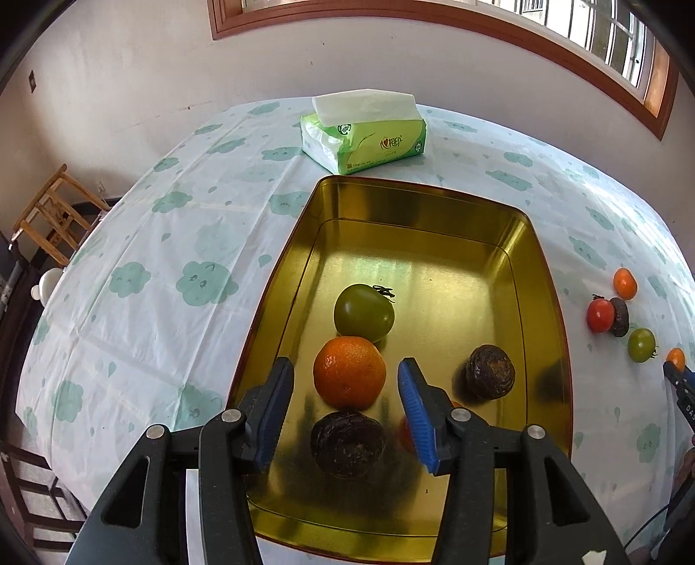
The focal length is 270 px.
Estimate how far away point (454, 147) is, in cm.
33.2
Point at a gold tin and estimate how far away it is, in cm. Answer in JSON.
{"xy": [543, 278], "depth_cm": 14.9}
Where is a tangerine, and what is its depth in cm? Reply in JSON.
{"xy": [350, 372], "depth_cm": 13.1}
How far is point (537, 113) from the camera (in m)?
0.488
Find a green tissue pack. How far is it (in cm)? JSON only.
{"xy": [365, 135], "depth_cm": 25.1}
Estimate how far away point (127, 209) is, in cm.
28.3
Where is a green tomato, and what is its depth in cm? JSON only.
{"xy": [364, 312], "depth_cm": 15.3}
